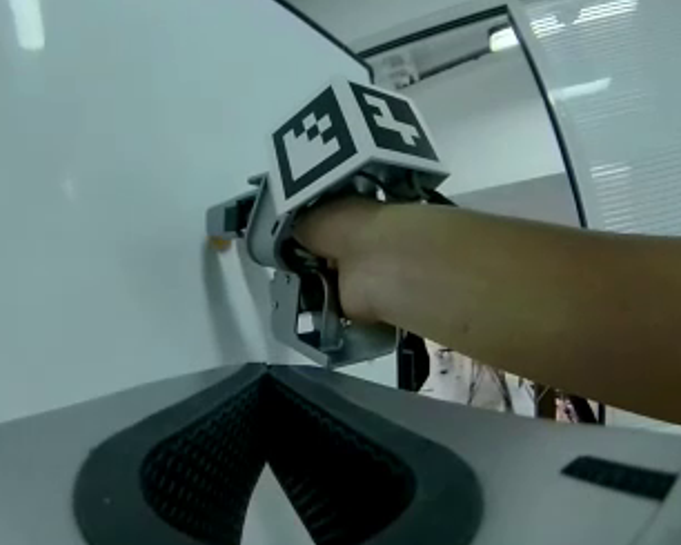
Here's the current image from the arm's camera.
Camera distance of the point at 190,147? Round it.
Estimated at 29 centimeters.

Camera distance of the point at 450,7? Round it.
Estimated at 123 centimeters.

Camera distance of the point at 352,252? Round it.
Estimated at 18 centimeters.

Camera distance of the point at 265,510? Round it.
Estimated at 33 centimeters.

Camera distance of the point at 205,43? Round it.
Estimated at 31 centimeters.

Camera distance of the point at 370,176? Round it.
Estimated at 18 centimeters.

